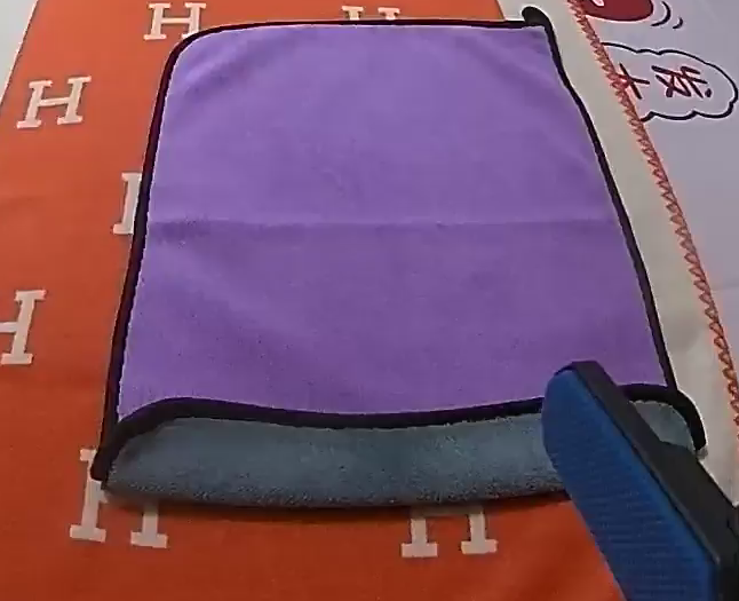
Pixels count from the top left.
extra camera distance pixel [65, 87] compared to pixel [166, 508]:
13.0 centimeters
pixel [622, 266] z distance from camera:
40.6 centimeters
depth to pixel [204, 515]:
31.3 centimeters
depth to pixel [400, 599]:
30.3 centimeters
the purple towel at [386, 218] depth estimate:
40.7 centimeters
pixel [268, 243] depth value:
38.8 centimeters
